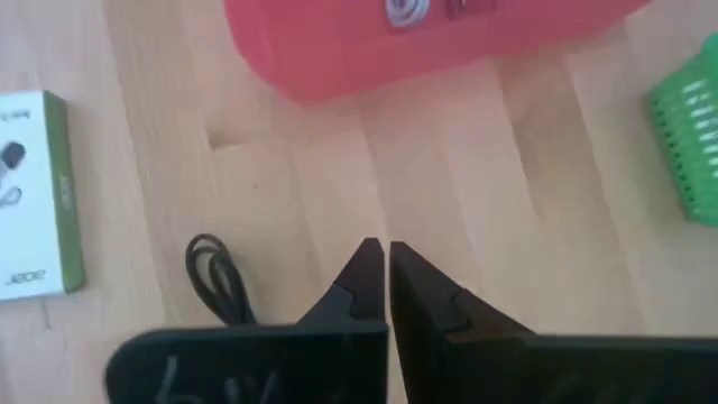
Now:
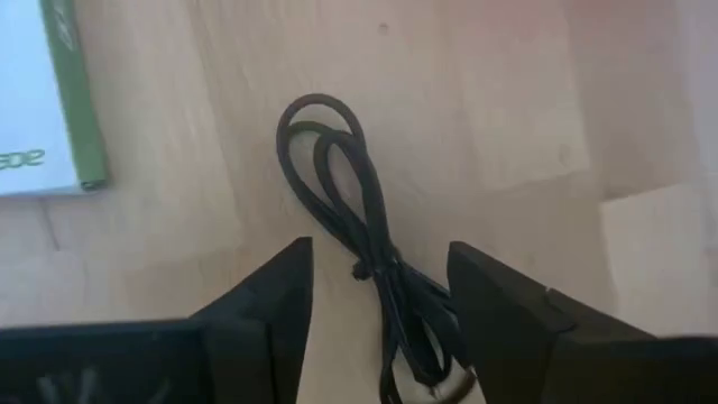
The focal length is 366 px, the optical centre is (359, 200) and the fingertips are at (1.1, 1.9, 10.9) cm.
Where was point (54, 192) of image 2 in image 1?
[49, 294]
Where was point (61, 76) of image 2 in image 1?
[60, 226]
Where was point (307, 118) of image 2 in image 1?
[205, 245]
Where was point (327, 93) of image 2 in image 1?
[211, 232]
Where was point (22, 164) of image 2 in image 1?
[33, 278]
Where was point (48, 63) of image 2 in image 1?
[53, 219]
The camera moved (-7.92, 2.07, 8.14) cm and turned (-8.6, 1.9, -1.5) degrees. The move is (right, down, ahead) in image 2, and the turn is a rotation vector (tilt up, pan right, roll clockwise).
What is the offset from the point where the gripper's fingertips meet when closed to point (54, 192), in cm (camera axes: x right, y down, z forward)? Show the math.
Same point in image 1: (49, 294)
Lens distortion: small
With the camera's turn undone = (49, 294) rotated by (8.6, -1.9, 1.5) degrees = (34, 231)
Parallax in y = 231 - 192 = 39 px
Pixels from centre = 231 - 200 = 31 px
Depth = (focal length * move down - pixels from centre * move ahead) / parallax = (366 * 2.07 - 31 * 8.14) / 39 = (757.62 - 252.34) / 39 = 505.28 / 39 = 13.0 cm
Right of the camera ≈ -11.0 cm
Down from the camera ≈ -0.3 cm
From the fingertips = (right, down, depth) - fingertips = (-11.0, -0.3, 13.0) - (1.1, 1.9, 10.9) = (-12.1, -2.2, 2.1) cm
Between the fingers? no
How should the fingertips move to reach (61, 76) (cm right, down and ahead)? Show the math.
Same point in image 1: (60, 226)
Lens distortion: small
With the camera's turn undone = (60, 226) rotated by (8.6, -1.9, 1.5) degrees = (39, 163)
Parallax in y = 163 - 76 = 87 px
Pixels from centre = 163 - 200 = -37 px
Depth = (focal length * move down - pixels from centre * move ahead) / parallax = (366 * 2.07 - (-37) * 8.14) / 87 = (757.62 - (-301.18)) / 87 = 1058.8 / 87 = 12.2 cm
Right of the camera ≈ -10.1 cm
Down from the camera ≈ -4.2 cm
From the fingertips = (right, down, depth) - fingertips = (-10.1, -4.2, 12.2) - (1.1, 1.9, 10.9) = (-11.2, -6.1, 1.3) cm
Between the fingers? no
